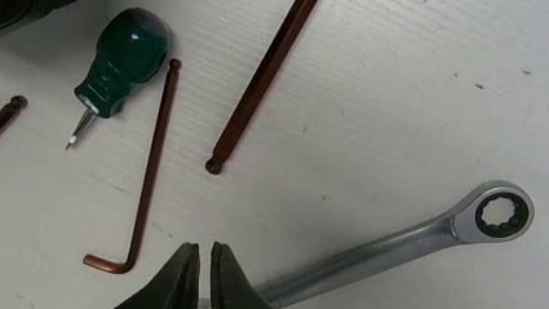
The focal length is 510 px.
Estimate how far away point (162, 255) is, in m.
0.326
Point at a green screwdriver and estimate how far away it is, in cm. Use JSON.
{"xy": [132, 45], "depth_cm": 25.4}
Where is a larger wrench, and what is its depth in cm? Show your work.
Location: (463, 224)
Edges: (303, 269), (531, 201)
Apparent span = √((531 − 303)² + (269 − 201)²) = 238 px
True span ≈ 12.8 cm
Depth = focal length × true span / apparent span = 510 × 12.8 / 238 = 27.4 cm
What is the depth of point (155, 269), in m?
0.331
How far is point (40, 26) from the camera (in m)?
0.289
